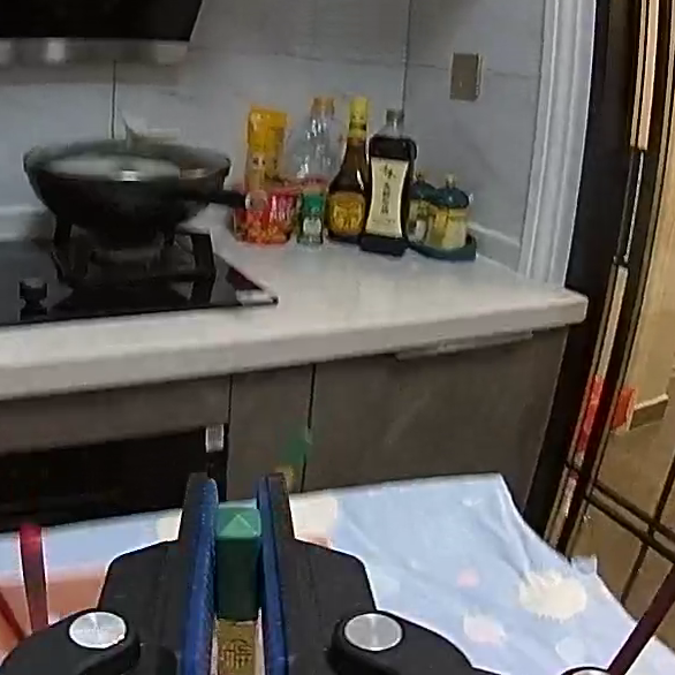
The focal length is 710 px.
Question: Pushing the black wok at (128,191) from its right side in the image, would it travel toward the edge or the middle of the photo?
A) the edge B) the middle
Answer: A)

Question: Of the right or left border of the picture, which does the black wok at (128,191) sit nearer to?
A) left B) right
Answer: A)

